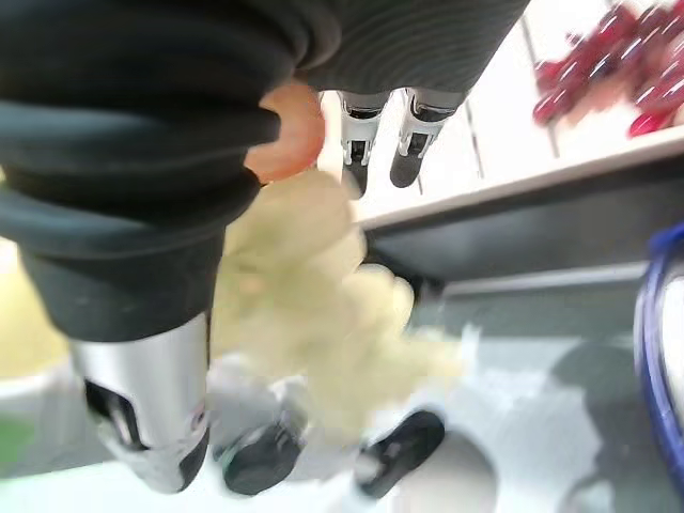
Prompt: What distance separates the point at (123, 294) from the camera, in inches? Leave out the unit.
Response: 2.4

Prompt: What distance separates the point at (494, 452) from the camera, in inches? Leave out the unit.
Response: 22.3

Prompt: What distance separates the point at (497, 161) from the camera, in inches? Leave out the unit.
Response: 15.3

Prompt: What distance separates the point at (399, 395) from the camera, in inches? Leave out the unit.
Response: 5.7

Prompt: What distance separates the point at (601, 93) from the camera, in inches? Leave out the unit.
Response: 12.7

